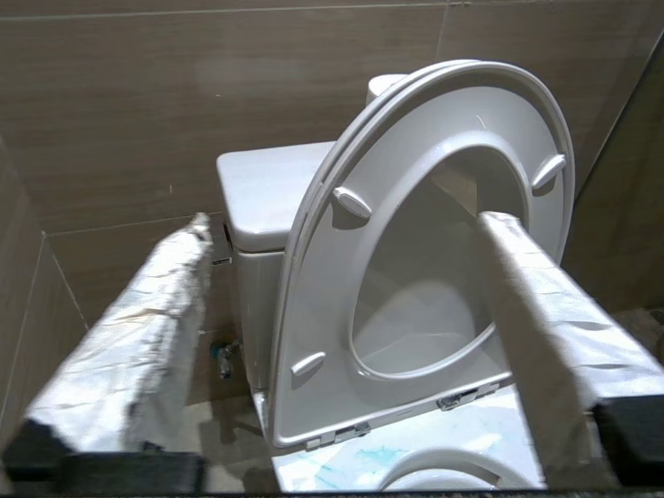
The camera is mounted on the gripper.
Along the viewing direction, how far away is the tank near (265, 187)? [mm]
Roughly 521 millimetres
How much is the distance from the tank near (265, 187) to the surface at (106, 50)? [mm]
Roughly 259 millimetres
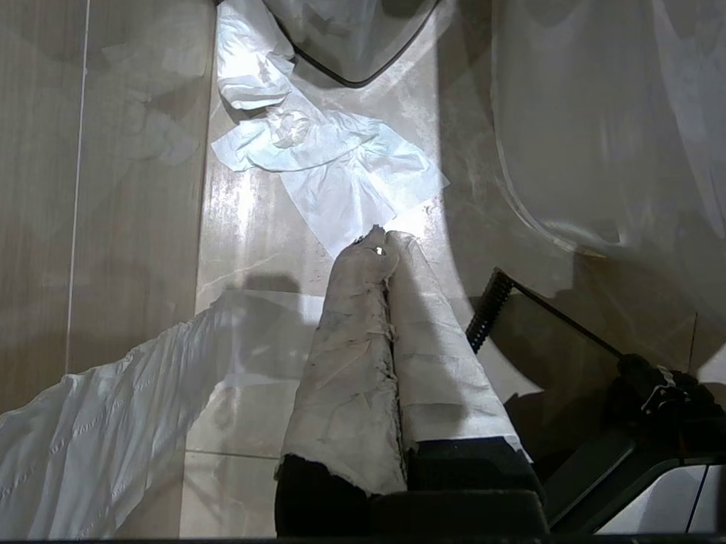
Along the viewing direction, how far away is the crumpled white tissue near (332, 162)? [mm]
Roughly 571 millimetres
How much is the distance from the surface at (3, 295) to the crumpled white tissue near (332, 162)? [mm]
Roughly 385 millimetres
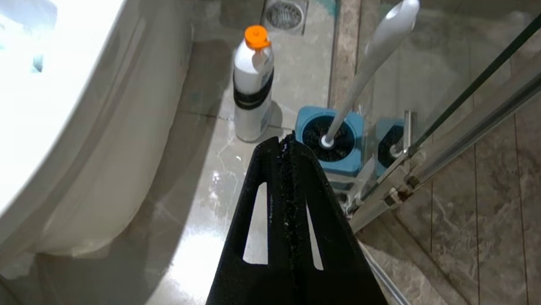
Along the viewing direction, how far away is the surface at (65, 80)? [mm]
Roughly 329 millimetres
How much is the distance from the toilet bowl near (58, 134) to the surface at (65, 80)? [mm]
Roughly 52 millimetres
